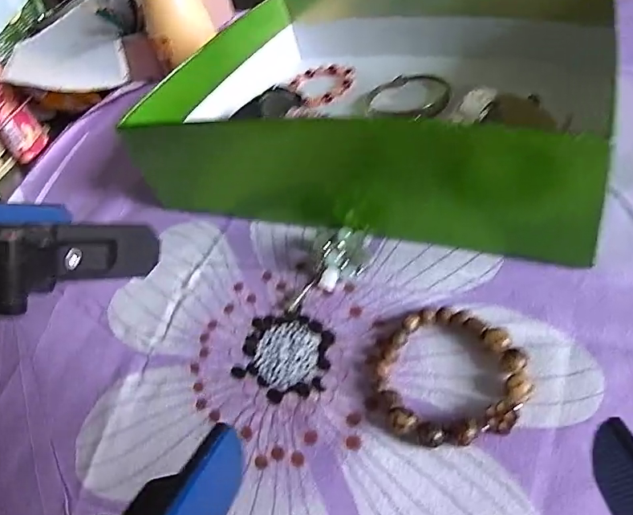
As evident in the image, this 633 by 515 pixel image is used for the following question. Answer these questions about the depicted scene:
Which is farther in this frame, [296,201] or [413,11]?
[413,11]

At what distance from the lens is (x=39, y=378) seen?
0.270 metres

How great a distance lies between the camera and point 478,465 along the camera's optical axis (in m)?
0.164

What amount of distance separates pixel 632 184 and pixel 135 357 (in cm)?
28.9

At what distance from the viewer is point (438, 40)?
361 mm

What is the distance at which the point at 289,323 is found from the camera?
0.238m

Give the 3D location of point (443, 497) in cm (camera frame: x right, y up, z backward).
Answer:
(4.4, -8.8, -16.1)

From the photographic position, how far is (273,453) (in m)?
0.195

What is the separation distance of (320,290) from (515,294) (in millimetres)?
95

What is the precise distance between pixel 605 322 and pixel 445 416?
3.20 inches

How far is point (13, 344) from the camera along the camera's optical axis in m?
0.300

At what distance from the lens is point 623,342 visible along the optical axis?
0.575 feet

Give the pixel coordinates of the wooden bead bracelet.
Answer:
[450,376]

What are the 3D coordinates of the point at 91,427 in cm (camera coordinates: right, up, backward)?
(-12.4, -8.5, -23.3)

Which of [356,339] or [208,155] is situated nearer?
[356,339]

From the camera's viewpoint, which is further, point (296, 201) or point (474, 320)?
point (296, 201)

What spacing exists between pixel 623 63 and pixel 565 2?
78 millimetres

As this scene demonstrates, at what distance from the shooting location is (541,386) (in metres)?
0.176
